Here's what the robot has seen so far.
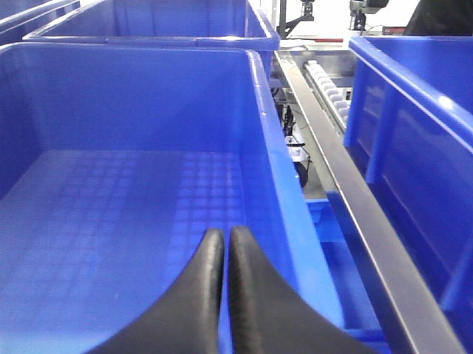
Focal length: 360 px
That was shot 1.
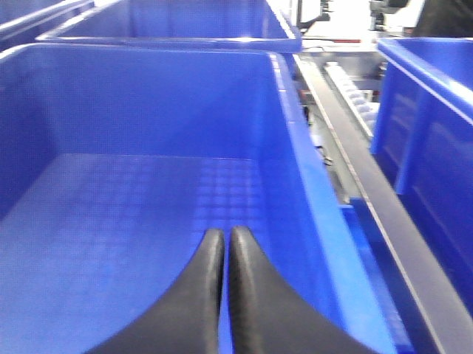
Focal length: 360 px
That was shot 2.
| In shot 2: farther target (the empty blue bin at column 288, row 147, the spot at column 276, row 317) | empty blue bin at column 288, row 147 |
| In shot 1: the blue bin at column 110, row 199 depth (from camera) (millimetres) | 460 |
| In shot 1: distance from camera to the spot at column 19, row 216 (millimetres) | 426 |
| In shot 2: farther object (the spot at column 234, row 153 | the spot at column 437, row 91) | spot at column 234, row 153 |
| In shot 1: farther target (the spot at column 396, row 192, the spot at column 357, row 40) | spot at column 357, row 40 |
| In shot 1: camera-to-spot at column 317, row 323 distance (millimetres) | 67 |
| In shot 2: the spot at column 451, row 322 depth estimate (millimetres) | 276 |
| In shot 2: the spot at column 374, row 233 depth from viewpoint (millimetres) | 367 |
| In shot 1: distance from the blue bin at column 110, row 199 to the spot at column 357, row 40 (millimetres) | 395 |
